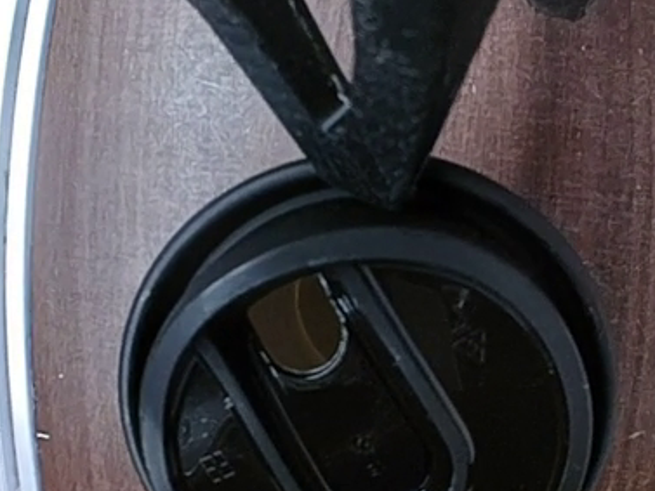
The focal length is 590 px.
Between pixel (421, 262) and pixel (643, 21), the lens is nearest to pixel (421, 262).
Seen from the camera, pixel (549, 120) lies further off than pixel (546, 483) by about 4 in.
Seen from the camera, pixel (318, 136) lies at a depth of 3 in.
